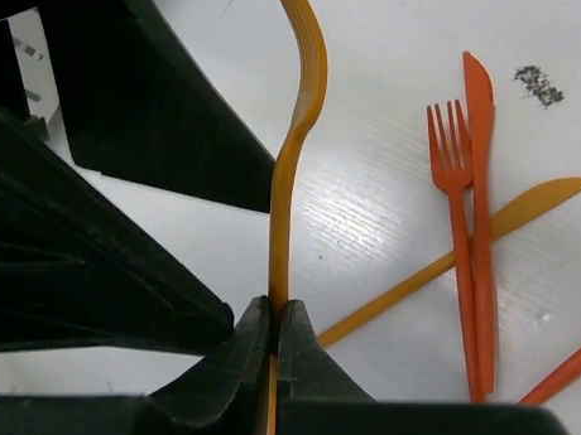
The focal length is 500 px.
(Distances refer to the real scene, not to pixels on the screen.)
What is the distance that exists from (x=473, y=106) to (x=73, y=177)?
234mm

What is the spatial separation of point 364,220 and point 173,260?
198mm

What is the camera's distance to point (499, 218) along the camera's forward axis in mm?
255

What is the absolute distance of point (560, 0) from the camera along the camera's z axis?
27.2cm

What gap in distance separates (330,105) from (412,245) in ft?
0.360

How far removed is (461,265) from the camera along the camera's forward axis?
0.253 m

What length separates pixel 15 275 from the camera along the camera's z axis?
109mm

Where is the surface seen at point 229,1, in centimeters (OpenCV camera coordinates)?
(-4.8, -16.8, 39.5)

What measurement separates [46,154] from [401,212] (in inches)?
8.55

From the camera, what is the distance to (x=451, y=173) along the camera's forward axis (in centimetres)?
27.2

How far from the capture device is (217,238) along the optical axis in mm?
341

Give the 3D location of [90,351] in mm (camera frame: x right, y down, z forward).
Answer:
(-152, 102, 373)

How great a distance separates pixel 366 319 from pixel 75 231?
20.3 cm

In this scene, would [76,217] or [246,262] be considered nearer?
[76,217]

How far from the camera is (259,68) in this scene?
36.2cm

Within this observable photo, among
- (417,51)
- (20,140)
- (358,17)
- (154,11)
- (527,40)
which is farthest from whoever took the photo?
(358,17)

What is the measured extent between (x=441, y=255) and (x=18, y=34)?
363 millimetres

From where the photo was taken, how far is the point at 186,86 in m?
0.143

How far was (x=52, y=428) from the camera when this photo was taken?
0.032 m

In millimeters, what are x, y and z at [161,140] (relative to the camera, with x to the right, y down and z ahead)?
(-40, -24, 154)

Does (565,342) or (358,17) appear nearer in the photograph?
(565,342)

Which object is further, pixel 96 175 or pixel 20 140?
pixel 96 175

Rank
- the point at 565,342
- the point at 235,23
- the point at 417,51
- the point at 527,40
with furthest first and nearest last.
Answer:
the point at 235,23 → the point at 417,51 → the point at 527,40 → the point at 565,342
